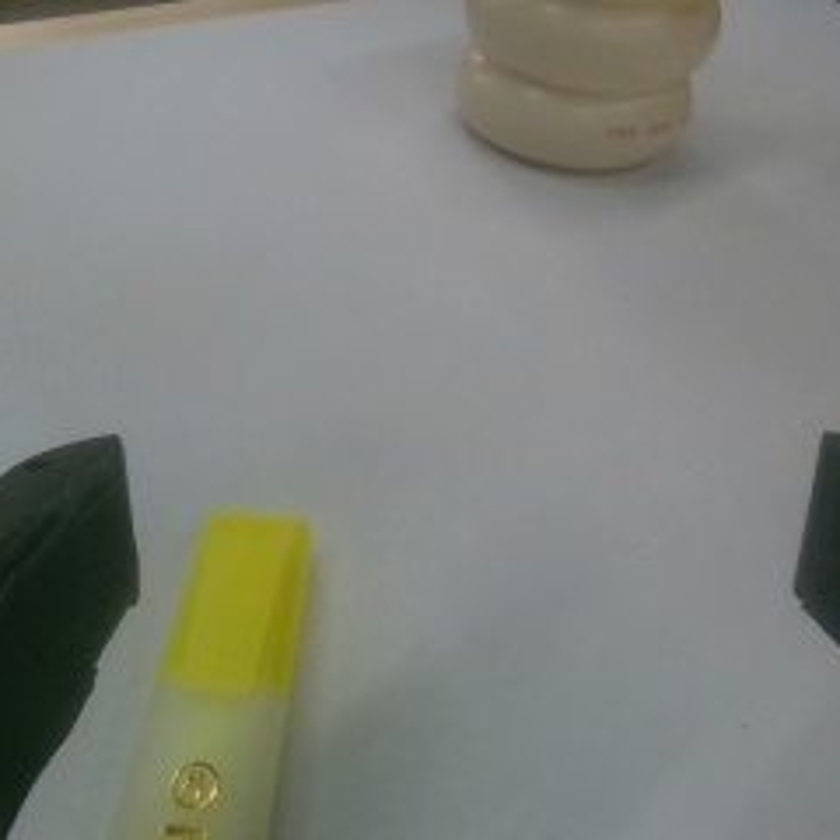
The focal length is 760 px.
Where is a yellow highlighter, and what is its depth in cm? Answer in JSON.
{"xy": [197, 792], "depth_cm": 12.0}
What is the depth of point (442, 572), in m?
0.17
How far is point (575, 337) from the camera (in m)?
0.24
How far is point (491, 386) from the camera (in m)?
0.22
